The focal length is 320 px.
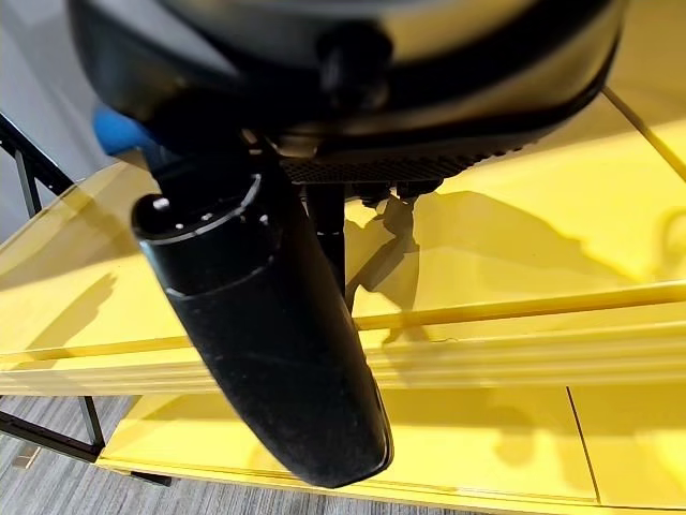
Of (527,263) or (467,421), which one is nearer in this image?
(527,263)

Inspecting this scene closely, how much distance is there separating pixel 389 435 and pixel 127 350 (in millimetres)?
200

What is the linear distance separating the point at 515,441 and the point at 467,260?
0.38 m

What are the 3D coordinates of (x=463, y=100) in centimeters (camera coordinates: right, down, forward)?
(1.9, -2.6, 5.1)

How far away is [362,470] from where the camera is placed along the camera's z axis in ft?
0.29

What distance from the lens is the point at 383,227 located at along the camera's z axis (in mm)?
190

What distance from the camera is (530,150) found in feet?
0.60

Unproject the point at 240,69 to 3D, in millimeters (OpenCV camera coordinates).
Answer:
(-15, -29, 47)

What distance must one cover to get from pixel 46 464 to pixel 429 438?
1.28m

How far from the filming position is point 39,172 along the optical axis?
65.0cm

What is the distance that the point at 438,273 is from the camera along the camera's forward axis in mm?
154

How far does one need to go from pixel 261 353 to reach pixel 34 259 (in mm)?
493

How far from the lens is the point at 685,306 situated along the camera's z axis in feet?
0.35

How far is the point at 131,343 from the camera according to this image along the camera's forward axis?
0.21m

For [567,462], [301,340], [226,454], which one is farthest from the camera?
[226,454]

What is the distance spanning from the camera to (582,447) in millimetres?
381

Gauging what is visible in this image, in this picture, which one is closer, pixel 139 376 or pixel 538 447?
pixel 139 376

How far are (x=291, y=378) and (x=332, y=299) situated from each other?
1.9 centimetres

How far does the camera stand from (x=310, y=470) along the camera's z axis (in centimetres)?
8.3

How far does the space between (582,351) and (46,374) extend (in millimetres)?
344

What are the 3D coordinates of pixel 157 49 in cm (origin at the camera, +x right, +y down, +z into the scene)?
(-2.7, -3.1, 4.6)

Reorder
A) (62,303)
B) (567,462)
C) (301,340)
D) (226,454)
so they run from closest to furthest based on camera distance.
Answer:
(301,340)
(62,303)
(567,462)
(226,454)

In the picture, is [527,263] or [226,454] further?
[226,454]
